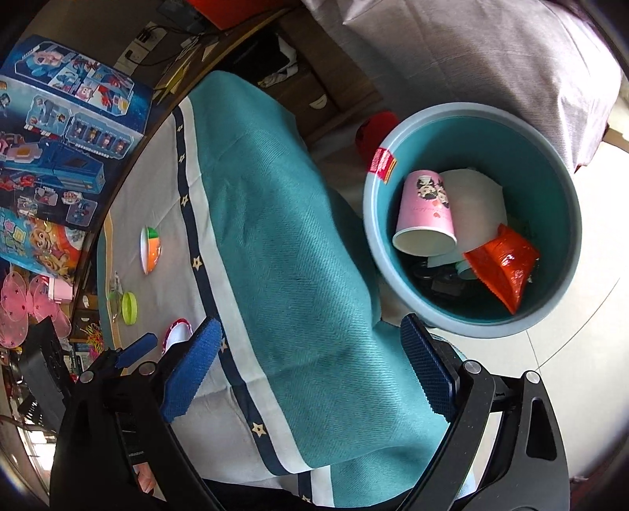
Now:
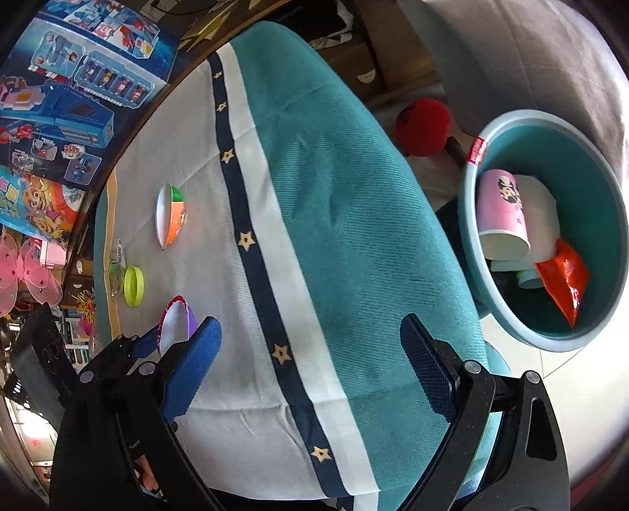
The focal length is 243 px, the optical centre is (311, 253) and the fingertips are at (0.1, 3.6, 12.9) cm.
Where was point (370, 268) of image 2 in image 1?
[268, 273]
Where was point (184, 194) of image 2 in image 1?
[159, 232]
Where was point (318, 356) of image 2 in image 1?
[244, 345]
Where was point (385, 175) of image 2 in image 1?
[277, 202]
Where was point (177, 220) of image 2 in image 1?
[154, 252]
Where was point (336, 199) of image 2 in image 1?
[246, 226]
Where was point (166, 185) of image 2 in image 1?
[144, 226]
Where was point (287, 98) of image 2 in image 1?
[221, 149]
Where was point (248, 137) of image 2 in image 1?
[197, 184]
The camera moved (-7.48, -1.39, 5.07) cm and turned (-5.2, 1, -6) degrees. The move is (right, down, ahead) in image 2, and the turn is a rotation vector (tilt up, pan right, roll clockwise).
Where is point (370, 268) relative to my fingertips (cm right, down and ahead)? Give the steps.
In image 1: (268, 273)
Lens distortion: small
Corrected for the turn = (268, 273) rotated by (5.2, -1, 6) degrees = (263, 246)
Disparity in x = 263 - 370 = -107 px
Pixels from centre = 263 - 311 = -48 px
Depth = (focal length · move right - pixels from centre · move ahead) / disparity = (243 · (-7.48) - (-48) · 5.07) / (-107) = (-1817.64 - (-243.36)) / (-107) = -1574.28 / (-107) = 14.7 cm
Right of the camera = (x - centre x) · depth / focal length = (370 - 311) · 14.7 / 243 = 3.6 cm
Down from the camera = (y - centre y) · depth / focal length = (268 - 253) · 14.7 / 243 = 0.9 cm
From the fingertips = (right, down, depth) - fingertips = (3.6, 0.9, 14.7) - (0.1, 3.6, 12.9) = (3.5, -2.7, 1.8) cm
Would the fingertips close on that exact spot? no
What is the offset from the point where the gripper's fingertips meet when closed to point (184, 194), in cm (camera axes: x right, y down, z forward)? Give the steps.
In image 1: (159, 232)
Lens distortion: too large to triangulate
Depth by eye ≈ 23.7 cm
Right of the camera ≈ -14.0 cm
Down from the camera ≈ -6.5 cm
From the fingertips = (right, down, depth) - fingertips = (-14.0, -6.5, 23.7) - (0.1, 3.6, 12.9) = (-14.1, -10.1, 10.8) cm
Would the fingertips close on that exact spot? no
